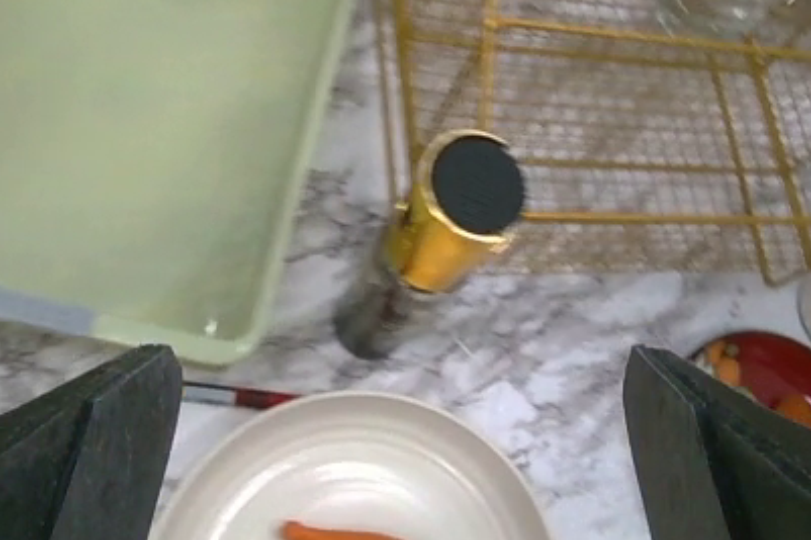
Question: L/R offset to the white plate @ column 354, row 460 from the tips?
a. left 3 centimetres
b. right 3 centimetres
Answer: a

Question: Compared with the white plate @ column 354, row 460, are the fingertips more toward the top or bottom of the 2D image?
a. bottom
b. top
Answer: b

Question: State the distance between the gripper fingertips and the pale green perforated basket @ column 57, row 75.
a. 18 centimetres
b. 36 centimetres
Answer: b

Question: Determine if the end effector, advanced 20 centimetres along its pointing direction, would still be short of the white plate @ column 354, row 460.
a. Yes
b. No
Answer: b

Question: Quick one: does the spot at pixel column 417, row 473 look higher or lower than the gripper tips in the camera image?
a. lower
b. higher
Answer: a

